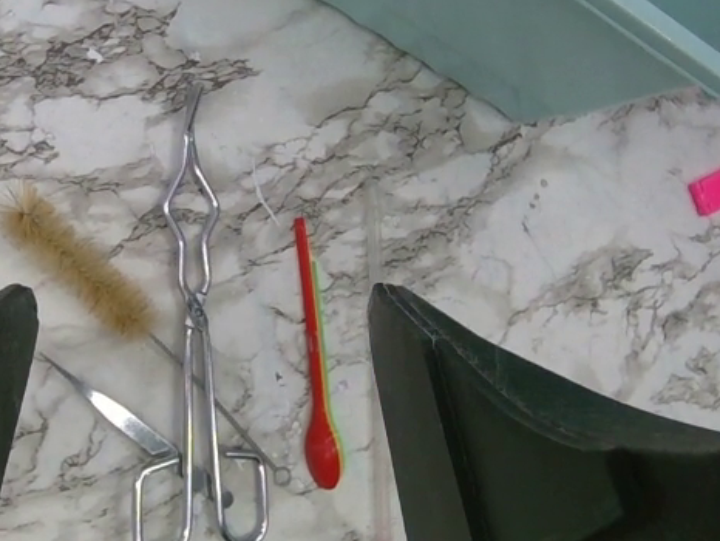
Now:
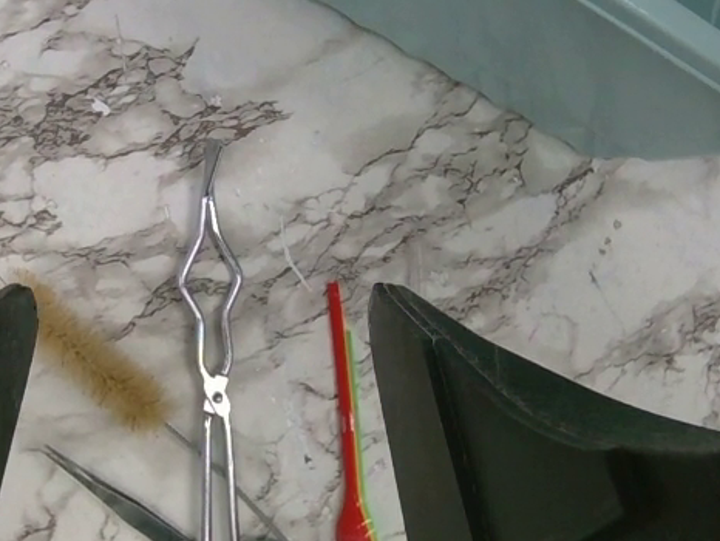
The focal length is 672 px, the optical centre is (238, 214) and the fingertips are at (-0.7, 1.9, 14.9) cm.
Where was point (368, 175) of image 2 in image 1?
[328, 128]
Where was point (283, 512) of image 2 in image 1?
[257, 425]
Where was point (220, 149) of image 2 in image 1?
[199, 98]
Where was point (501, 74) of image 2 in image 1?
[440, 39]
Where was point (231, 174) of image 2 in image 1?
[208, 120]
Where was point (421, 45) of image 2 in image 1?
[371, 14]
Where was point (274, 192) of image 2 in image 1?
[246, 137]
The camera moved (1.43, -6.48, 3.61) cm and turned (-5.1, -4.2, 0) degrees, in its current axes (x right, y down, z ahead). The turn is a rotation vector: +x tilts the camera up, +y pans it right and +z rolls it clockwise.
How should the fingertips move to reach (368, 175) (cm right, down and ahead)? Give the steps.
In image 1: (328, 128)
Lens distortion: small
Without the rotation = (328, 128) rotated by (5.1, 4.2, 0) degrees = (381, 65)
Disparity in y = 65 - 175 = -110 px
Pixels from centre = 65 - 214 = -149 px
Depth = (focal length * move down - pixels from centre * move ahead) / disparity = (672 * (-6.48) - (-149) * 3.61) / (-110) = (-4354.56 - (-537.89)) / (-110) = -3816.67 / (-110) = 34.7 cm
Right of the camera = (x - centre x) * depth / focal length = (368 - 238) * 34.7 / 672 = 6.7 cm
Down from the camera = (y - centre y) * depth / focal length = (175 - 214) * 34.7 / 672 = -2.0 cm
From the fingertips = (right, down, depth) - fingertips = (6.7, -2.0, 34.7) - (-0.7, 1.9, 14.9) = (7.4, -3.9, 19.8) cm
Between the fingers? no
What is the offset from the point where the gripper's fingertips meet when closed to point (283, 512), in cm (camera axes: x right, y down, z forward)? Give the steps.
In image 1: (257, 425)
Lens distortion: small
Without the rotation = (257, 425) rotated by (5.1, 4.2, 0) degrees = (305, 362)
Disparity in y = 362 - 512 = -150 px
Pixels from centre = 362 - 214 = 148 px
Depth = (focal length * move down - pixels from centre * move ahead) / disparity = (672 * (-6.48) - 148 * 3.61) / (-150) = (-4354.56 - 534.28) / (-150) = -4888.84 / (-150) = 32.6 cm
Right of the camera = (x - centre x) * depth / focal length = (283 - 238) * 32.6 / 672 = 2.2 cm
Down from the camera = (y - centre y) * depth / focal length = (512 - 214) * 32.6 / 672 = 14.5 cm
From the fingertips = (right, down, depth) - fingertips = (2.2, 14.5, 32.6) - (-0.7, 1.9, 14.9) = (2.9, 12.6, 17.7) cm
Between the fingers? no
